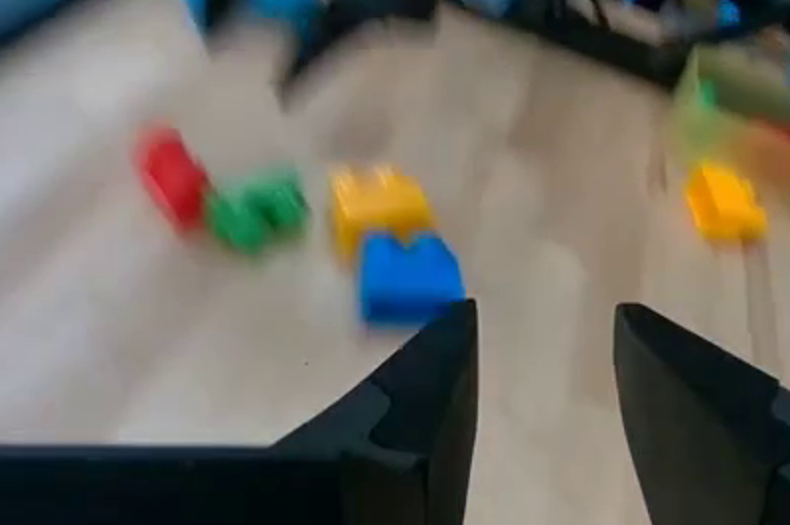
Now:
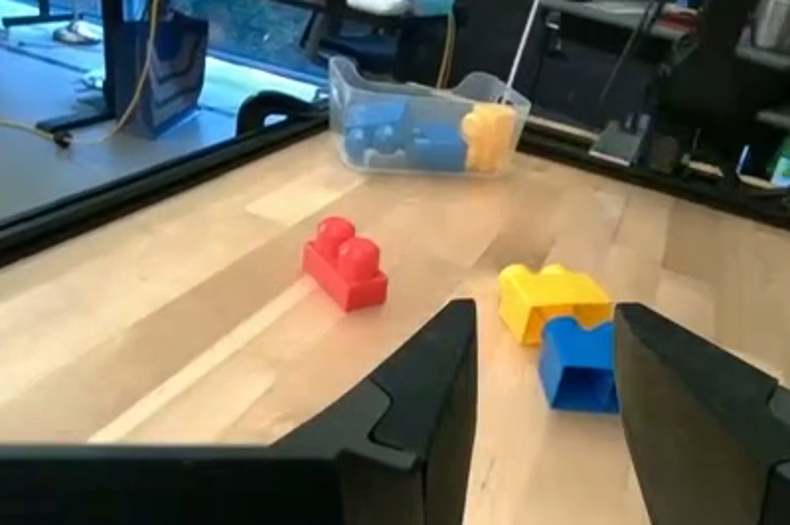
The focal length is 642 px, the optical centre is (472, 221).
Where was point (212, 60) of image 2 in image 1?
out of view
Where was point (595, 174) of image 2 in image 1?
[462, 16]
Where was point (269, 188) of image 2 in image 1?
[90, 58]
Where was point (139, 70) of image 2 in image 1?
out of view
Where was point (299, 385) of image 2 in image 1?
[118, 319]
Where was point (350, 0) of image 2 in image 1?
out of view
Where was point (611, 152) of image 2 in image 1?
out of view
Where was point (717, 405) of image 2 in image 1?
on the gripper
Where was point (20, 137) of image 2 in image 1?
out of view
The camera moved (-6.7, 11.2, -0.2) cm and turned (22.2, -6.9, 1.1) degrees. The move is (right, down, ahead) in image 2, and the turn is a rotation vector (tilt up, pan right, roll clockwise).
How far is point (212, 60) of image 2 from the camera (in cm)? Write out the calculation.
Match in image 1: out of view, so can't triangulate
Estimated depth ≈ 354.1 cm
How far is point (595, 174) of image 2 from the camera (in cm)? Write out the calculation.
Match in image 1: (462, 16)
Lens distortion: small
With the camera's turn undone = (462, 16) rotated by (-22.2, 6.9, -1.1) degrees = (538, 271)
Parallax in y = 271 - 174 = 97 px
Pixels from centre = 271 - 221 = 50 px
Depth = (focal length * move down - pixels from centre * move ahead) / parallax = (642 * 11.2 - 50 * (-0.2)) / 97 = (7190.4 - (-10)) / 97 = 7200.4 / 97 = 74.2 cm
